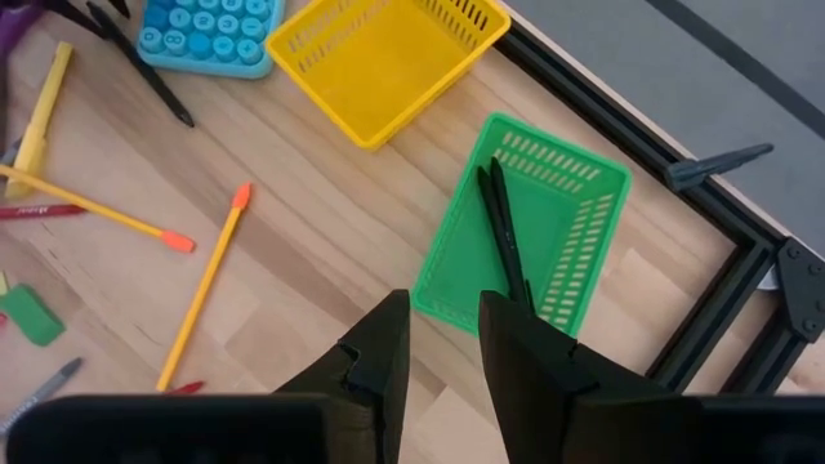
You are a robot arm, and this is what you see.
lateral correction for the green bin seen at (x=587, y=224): Right
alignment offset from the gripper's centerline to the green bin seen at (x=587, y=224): Right by 12.8 centimeters, down by 5.0 centimeters
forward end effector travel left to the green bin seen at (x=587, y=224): 21.1 centimeters
